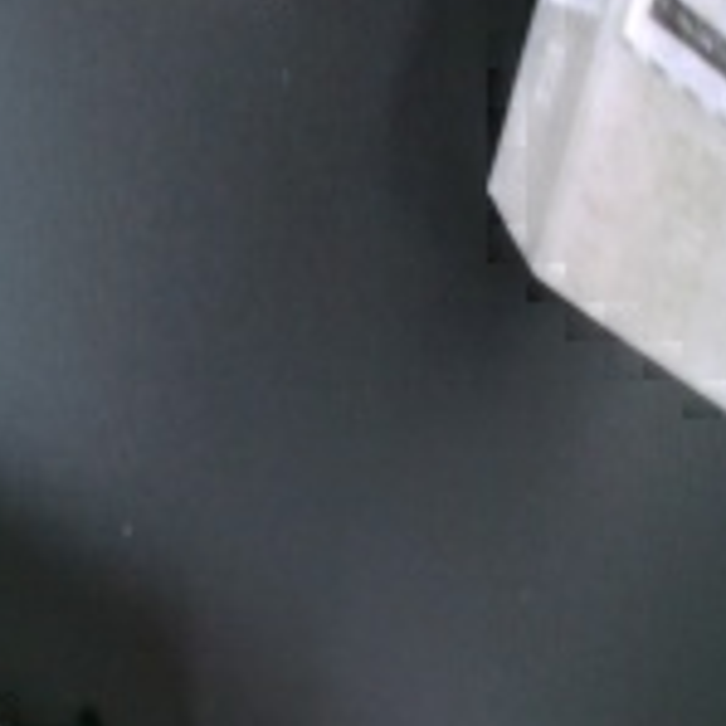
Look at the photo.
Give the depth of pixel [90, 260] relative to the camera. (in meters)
That's 0.124 meters.
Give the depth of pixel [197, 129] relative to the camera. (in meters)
That's 0.121 meters.
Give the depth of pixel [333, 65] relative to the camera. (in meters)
That's 0.120 meters.
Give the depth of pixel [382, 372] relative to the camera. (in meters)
That's 0.129 meters.
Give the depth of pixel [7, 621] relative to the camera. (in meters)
That's 0.134 meters.
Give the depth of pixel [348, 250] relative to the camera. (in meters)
That's 0.125 meters.
